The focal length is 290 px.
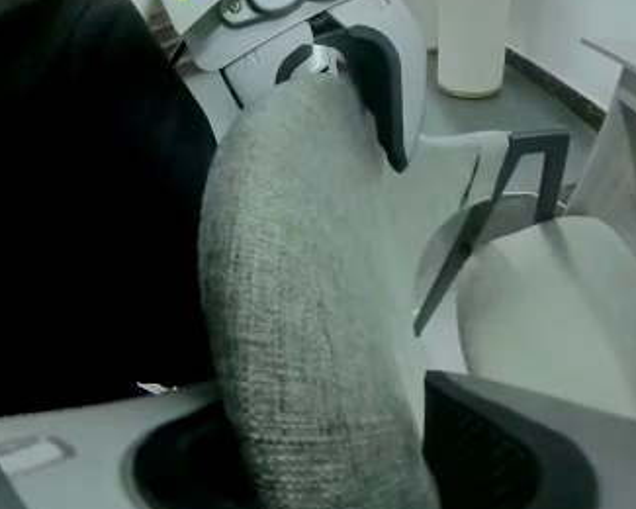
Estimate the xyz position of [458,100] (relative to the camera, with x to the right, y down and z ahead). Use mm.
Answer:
(579, -644, 1039)

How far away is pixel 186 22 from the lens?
9.4 centimetres

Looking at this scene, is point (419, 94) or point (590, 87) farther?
point (590, 87)

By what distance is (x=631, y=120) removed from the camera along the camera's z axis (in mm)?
340

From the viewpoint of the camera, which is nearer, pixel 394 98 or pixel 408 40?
pixel 408 40

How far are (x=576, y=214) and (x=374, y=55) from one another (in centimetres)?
72.8

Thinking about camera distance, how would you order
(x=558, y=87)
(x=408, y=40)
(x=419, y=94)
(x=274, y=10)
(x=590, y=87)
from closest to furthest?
(x=274, y=10)
(x=408, y=40)
(x=419, y=94)
(x=590, y=87)
(x=558, y=87)

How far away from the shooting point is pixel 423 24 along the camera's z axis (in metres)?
1.269

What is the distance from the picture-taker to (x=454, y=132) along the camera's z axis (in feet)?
3.025

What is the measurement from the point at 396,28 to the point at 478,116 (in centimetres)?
107.7

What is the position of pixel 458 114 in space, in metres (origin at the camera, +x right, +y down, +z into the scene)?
(0.540, -0.545, 0.980)

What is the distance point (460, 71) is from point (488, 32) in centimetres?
19.5

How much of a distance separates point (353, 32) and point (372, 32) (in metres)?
0.011

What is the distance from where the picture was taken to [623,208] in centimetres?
52.2

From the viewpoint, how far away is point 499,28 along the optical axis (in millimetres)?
793

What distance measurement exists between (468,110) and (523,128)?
0.762 feet

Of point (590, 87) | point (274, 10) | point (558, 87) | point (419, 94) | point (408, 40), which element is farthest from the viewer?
point (558, 87)

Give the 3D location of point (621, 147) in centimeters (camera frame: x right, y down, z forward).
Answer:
(62.8, -21.2, 39.5)

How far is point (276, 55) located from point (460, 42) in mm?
1192

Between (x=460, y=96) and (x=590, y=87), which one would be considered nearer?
(x=590, y=87)

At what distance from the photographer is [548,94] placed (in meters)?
0.928

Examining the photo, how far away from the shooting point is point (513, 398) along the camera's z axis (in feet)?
0.230

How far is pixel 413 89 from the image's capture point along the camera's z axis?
14.9cm
